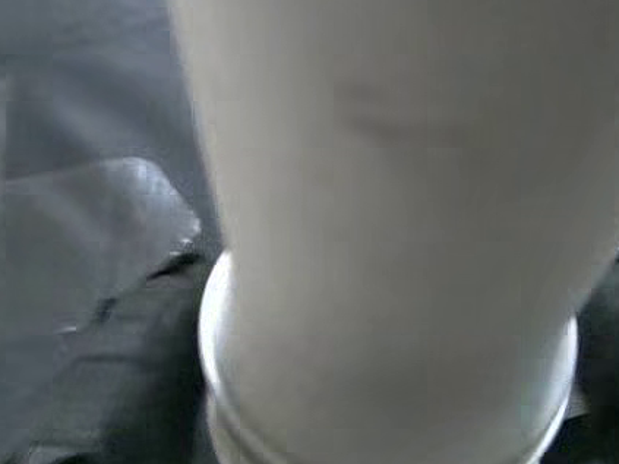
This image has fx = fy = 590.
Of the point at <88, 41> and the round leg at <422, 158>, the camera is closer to the round leg at <422, 158>.
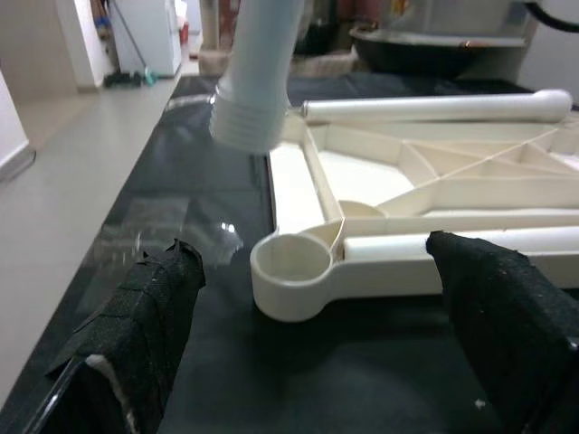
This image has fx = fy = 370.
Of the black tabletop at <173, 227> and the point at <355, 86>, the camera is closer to the black tabletop at <173, 227>.
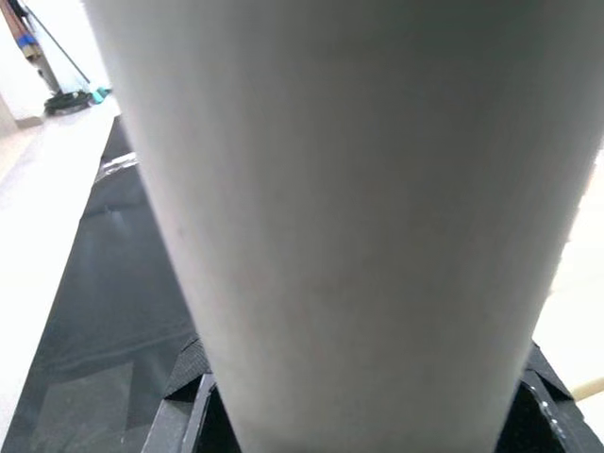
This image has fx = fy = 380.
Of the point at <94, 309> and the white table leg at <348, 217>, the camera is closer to the white table leg at <348, 217>.
